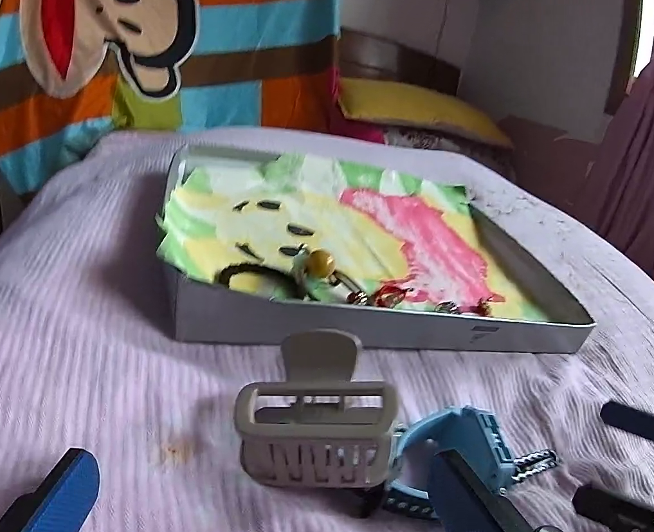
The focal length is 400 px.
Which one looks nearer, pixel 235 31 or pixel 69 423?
pixel 69 423

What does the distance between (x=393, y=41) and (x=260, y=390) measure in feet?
6.105

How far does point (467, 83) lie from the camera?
1750 mm

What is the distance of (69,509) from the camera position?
0.224 ft

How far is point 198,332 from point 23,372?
0.084m

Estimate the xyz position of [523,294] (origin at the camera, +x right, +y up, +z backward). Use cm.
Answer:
(20.1, -2.1, -36.8)

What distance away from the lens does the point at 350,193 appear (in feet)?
1.354

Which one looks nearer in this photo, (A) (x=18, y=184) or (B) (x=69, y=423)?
(B) (x=69, y=423)

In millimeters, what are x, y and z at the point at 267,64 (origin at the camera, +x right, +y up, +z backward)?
(-191, 768, -1346)

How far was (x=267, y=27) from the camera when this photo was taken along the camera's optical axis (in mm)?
1321

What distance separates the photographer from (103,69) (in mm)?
992

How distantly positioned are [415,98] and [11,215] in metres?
1.464

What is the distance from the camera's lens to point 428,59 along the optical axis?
168.0 centimetres

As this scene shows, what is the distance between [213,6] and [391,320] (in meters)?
1.526

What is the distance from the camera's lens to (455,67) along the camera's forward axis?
172.8cm

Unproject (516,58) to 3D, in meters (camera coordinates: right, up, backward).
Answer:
(0.869, 0.957, -1.452)

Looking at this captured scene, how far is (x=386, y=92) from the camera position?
1.318 m

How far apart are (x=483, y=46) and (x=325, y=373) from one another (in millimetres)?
2036

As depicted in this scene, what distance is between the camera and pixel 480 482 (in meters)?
0.083

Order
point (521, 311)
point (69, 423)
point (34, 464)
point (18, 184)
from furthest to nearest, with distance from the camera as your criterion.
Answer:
point (18, 184) → point (521, 311) → point (69, 423) → point (34, 464)

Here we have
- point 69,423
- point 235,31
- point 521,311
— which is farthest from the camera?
point 235,31

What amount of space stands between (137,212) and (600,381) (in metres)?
0.395

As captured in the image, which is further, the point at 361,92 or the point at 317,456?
the point at 361,92
